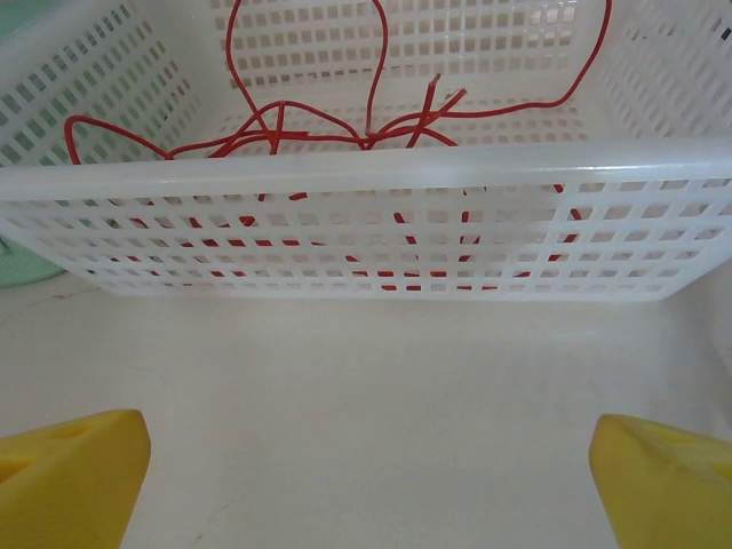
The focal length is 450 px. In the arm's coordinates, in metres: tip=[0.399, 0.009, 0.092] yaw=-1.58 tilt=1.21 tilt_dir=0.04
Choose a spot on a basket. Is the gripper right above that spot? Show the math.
Basket: pixel (428, 222)
Going straight down, the gripper lands at: (395, 530)
Error right in the picture ≈ 0.017 m
Error up in the picture ≈ 0.069 m
Picture right, in the arm's axes = (cos(yaw), sin(yaw)) = (cos(-1.58), sin(-1.58)) = (-0.009, -1.000)
Picture up, in the arm's axes = (-sin(yaw), cos(yaw)) = (1.000, -0.009)
Move = error right · picture right + error up · picture up = 0.017 · (-0.009, -1.000) + 0.069 · (1.000, -0.009) = (0.069, -0.018) m
New position = tip + move = (0.399, 0.009) + (0.069, -0.018) = (0.468, -0.009) m
Distance to move = √(0.069² + (-0.018)²) = 0.071 m
Lined up (within 0.02 m)? 0.071 ≥ 0.02, so no
